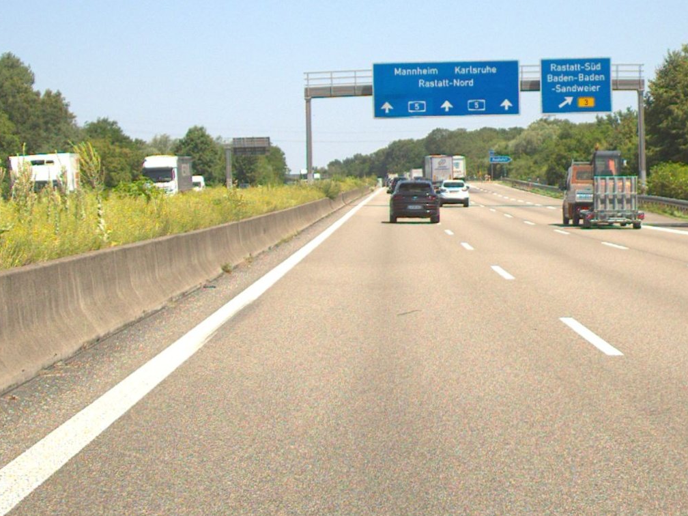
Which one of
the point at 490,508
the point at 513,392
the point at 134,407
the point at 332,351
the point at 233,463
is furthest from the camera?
the point at 332,351

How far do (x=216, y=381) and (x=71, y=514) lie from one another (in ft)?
24.1

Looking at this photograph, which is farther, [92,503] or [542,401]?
[542,401]

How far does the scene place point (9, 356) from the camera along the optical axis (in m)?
17.2

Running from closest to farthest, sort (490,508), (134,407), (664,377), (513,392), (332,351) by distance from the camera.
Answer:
(490,508) < (134,407) < (513,392) < (664,377) < (332,351)

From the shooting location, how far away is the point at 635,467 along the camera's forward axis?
1276cm

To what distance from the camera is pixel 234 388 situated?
694 inches

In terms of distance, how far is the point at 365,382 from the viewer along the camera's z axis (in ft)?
59.8

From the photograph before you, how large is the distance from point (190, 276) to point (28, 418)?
54.3 ft

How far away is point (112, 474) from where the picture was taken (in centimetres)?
1245

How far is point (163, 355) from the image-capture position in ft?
68.5

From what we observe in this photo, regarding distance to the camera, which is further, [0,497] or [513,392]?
[513,392]

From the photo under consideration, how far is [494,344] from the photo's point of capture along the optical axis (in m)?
22.5

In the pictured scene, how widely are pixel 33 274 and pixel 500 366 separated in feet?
13.3

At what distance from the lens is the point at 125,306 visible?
2428 centimetres

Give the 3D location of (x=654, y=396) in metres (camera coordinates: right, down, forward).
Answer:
(2.27, 1.01, 17.07)

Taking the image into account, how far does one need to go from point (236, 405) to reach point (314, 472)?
3.76 m

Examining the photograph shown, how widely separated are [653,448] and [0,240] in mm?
8077

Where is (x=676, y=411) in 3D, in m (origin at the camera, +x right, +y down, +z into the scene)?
(2.27, 1.04, 15.90)

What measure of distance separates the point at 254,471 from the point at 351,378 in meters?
6.02

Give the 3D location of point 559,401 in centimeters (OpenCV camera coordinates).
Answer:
(154, 102, 1667)

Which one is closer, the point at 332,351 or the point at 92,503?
the point at 92,503

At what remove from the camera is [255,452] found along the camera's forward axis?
13467mm
